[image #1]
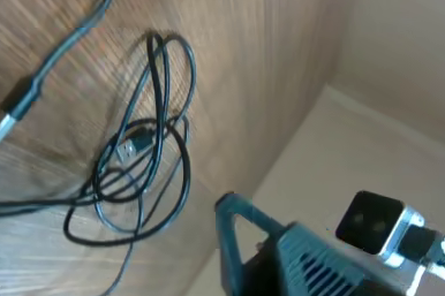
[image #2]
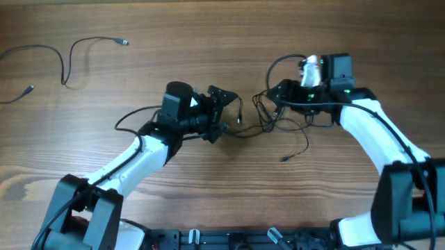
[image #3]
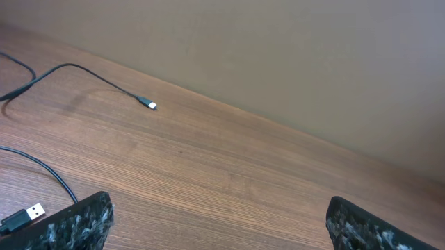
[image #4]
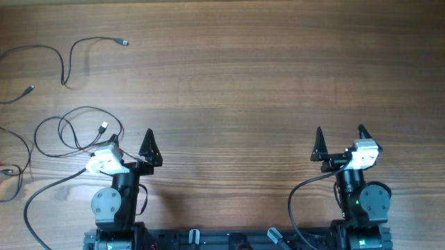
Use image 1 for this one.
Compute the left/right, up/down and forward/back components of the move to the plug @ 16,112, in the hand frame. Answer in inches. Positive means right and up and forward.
[-2.8, 0.7, 3.5]
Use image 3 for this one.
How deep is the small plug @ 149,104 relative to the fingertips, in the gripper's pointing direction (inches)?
14.6
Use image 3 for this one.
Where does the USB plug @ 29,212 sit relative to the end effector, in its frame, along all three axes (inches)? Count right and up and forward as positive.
[-7.5, -4.0, 3.5]
